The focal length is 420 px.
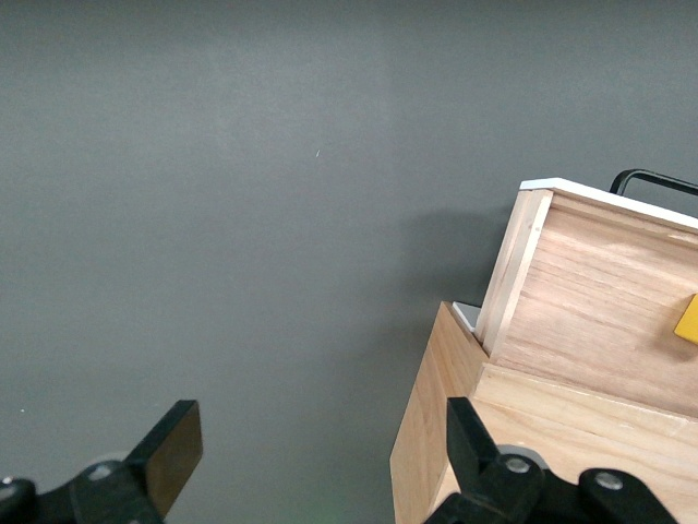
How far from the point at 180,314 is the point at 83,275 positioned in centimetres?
14.5

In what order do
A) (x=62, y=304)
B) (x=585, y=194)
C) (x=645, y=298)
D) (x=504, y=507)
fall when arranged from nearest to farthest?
(x=504, y=507) < (x=585, y=194) < (x=645, y=298) < (x=62, y=304)

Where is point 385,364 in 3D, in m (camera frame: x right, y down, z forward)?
(0.047, 0.138, 0.600)

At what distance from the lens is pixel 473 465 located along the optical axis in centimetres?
11.8

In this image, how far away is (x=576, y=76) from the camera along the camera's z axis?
1.680 feet

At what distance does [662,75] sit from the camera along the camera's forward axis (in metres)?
0.51

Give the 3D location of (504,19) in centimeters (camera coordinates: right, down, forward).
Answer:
(18.2, -29.6, 50.1)

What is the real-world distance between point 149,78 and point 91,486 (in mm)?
550

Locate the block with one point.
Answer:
[687, 319]

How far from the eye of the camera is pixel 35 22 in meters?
0.52

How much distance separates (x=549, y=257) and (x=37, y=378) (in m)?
0.72

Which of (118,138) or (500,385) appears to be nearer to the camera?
(500,385)

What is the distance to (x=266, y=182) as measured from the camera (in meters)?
0.55

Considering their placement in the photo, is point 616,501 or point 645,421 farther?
point 645,421

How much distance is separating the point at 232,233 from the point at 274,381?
0.22 m

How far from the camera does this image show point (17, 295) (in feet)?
1.95

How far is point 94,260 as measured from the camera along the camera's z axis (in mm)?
579

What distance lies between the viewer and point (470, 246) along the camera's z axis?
56.0cm
